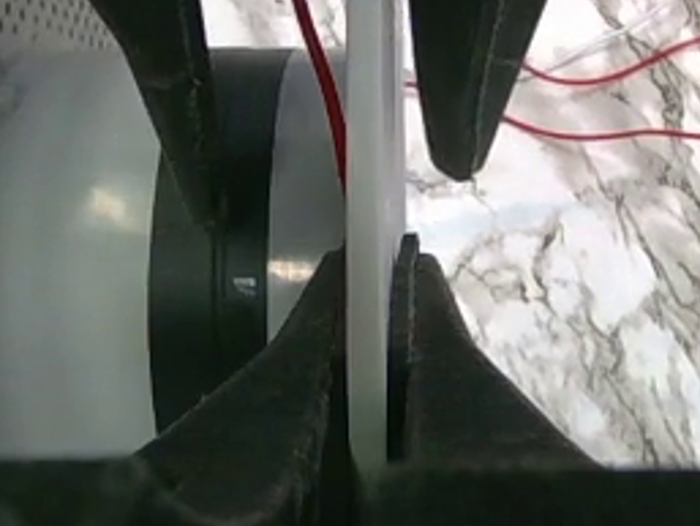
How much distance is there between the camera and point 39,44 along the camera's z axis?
7.20 inches

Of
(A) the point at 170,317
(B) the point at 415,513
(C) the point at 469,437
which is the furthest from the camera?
(A) the point at 170,317

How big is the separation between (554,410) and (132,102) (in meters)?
0.217

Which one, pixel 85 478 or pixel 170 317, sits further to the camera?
pixel 170 317

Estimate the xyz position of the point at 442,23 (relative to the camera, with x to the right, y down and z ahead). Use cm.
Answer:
(1.2, -3.1, 13.5)

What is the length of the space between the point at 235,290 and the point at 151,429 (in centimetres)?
2.5

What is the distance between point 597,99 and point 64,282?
26.9 centimetres

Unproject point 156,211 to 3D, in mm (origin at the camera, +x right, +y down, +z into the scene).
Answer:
(-29, -8, 162)

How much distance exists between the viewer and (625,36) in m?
0.395

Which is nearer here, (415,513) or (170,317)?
(415,513)

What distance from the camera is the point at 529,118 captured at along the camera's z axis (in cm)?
38.3

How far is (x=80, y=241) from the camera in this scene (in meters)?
0.161

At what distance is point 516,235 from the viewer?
36.8cm

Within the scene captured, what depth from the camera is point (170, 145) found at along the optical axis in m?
0.131

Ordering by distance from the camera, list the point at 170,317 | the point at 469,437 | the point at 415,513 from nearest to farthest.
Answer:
the point at 415,513
the point at 469,437
the point at 170,317

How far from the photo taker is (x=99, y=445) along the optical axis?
0.165 m

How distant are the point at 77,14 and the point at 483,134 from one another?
94mm

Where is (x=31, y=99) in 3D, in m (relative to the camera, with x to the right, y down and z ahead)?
(-0.050, -0.026, 0.169)

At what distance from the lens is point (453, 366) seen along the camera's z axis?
0.104 metres

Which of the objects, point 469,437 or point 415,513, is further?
point 469,437

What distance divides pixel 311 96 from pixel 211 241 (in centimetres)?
3.2

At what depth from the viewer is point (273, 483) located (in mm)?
78
